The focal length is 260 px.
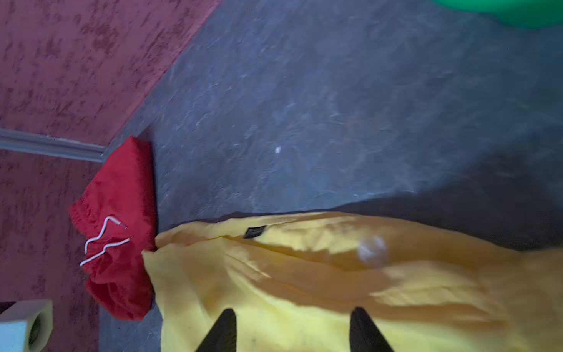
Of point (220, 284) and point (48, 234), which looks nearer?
point (220, 284)

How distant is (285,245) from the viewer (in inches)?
10.39

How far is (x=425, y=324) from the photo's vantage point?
0.16m

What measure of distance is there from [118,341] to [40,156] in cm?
51.5

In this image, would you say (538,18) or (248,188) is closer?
(538,18)

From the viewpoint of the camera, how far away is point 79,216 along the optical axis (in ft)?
1.96

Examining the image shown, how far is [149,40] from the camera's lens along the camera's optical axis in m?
0.52

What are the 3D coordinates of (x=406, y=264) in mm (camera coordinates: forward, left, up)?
(178, -88, -58)

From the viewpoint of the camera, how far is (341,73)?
0.857ft

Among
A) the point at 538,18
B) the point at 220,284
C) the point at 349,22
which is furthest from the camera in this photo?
the point at 220,284

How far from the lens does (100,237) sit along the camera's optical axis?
603mm

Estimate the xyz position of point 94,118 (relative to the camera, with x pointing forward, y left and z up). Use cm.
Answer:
(70.7, 49.8, 14.3)

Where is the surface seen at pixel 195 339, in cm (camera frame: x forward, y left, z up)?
(36.7, 12.0, -21.5)

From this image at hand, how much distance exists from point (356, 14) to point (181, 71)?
36.0 centimetres

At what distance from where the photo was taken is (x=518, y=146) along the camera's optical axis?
0.537 ft

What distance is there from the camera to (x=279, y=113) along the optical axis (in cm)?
31.3

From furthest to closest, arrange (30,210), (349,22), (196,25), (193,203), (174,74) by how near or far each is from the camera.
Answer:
(30,210), (174,74), (196,25), (193,203), (349,22)

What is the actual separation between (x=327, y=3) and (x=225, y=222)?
27.3 centimetres

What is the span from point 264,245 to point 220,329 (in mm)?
204

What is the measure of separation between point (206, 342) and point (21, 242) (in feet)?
2.74

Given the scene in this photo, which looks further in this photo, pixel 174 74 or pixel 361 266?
pixel 174 74

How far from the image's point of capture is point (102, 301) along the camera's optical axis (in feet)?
1.72

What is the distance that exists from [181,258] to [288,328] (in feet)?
0.71
